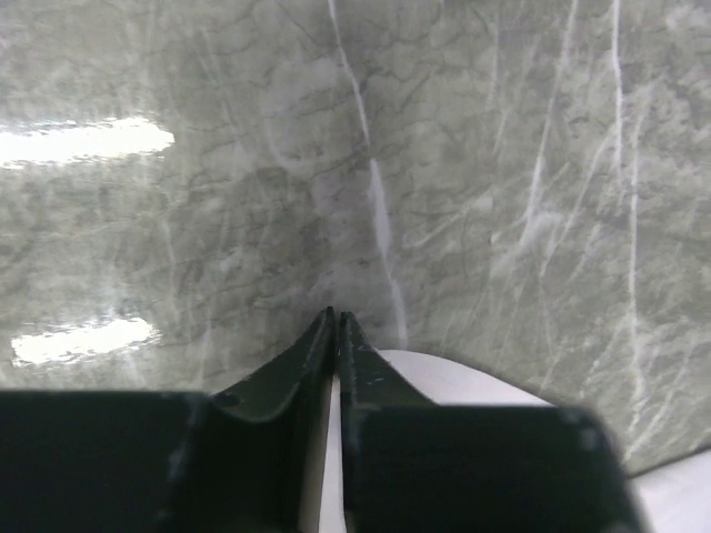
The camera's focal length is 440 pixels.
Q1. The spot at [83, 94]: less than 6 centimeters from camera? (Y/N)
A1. N

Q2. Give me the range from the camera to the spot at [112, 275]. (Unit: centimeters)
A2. 12.7 centimeters

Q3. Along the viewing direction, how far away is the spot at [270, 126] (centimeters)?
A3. 12.7 centimeters

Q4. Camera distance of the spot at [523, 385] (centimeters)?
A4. 19.0 centimeters

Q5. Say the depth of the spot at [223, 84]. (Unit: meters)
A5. 0.120 meters

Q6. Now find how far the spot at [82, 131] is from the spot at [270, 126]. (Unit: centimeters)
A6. 4.9 centimeters

